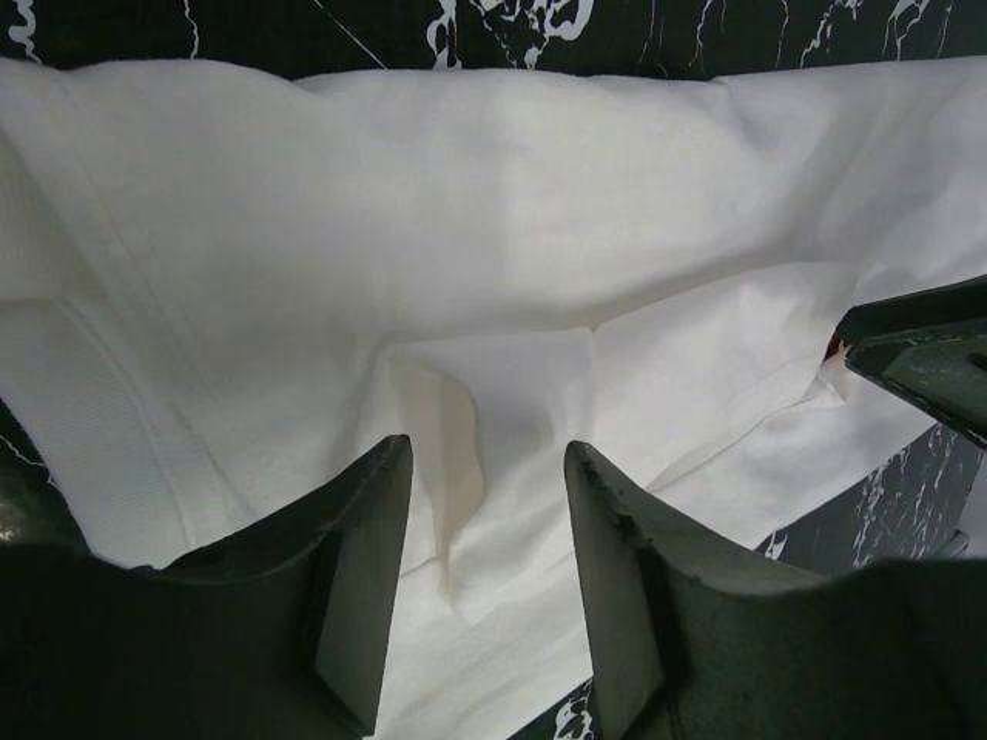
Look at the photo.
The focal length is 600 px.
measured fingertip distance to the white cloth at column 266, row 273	7 cm
